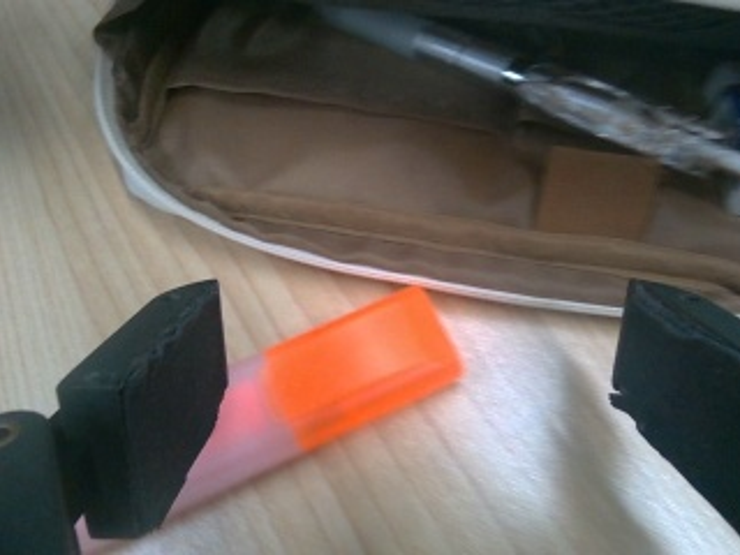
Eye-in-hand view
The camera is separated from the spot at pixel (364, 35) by 0.156 meters.
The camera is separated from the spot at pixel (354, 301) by 0.131 meters.
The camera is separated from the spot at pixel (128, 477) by 0.062 meters.
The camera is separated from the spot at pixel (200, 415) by 0.080 meters.
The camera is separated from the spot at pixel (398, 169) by 0.137 meters.
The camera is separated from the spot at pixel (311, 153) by 0.141 meters.
